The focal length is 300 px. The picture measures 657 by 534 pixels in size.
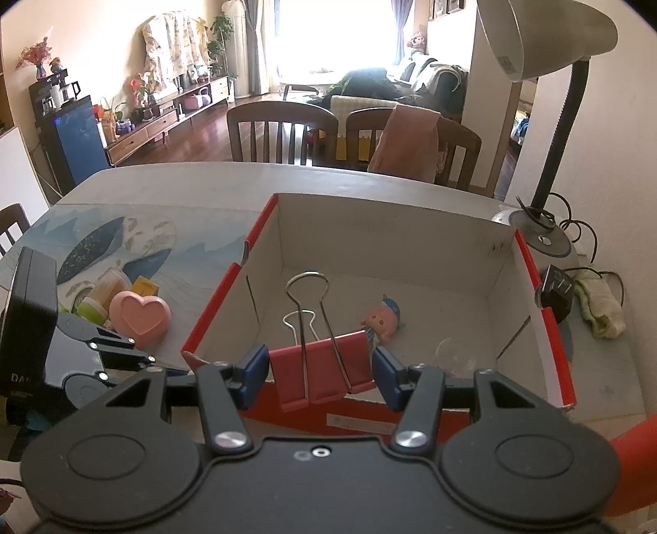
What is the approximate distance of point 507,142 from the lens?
5.438ft

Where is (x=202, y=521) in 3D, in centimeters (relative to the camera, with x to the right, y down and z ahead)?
(-1.9, 3.8, 3.4)

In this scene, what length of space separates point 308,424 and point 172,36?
417.0 centimetres

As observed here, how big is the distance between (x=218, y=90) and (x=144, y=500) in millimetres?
4662

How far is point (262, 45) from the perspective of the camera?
12.013 feet

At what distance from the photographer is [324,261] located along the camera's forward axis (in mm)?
374

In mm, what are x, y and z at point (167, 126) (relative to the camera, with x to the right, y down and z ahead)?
(-1714, -1702, 2800)

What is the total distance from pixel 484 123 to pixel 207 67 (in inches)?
146.38

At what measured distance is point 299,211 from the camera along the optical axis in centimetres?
33.0

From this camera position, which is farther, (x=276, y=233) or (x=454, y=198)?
(x=454, y=198)

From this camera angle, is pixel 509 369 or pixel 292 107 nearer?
pixel 509 369

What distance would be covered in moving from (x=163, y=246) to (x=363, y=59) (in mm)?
4652

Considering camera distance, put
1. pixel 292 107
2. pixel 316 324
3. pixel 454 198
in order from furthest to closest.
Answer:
pixel 292 107, pixel 454 198, pixel 316 324

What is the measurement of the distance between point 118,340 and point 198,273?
0.572 ft

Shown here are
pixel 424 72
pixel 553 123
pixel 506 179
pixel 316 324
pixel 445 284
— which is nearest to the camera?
pixel 316 324

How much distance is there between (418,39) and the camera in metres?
3.22

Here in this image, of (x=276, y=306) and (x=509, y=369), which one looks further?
(x=276, y=306)

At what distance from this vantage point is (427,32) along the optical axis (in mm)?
3079

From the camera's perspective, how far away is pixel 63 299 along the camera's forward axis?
1.155ft

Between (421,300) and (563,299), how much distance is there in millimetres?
191

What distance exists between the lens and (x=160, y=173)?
62.0cm

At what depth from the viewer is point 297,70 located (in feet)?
12.72

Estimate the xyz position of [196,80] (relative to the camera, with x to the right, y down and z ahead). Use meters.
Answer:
(-1.682, -2.687, 3.248)
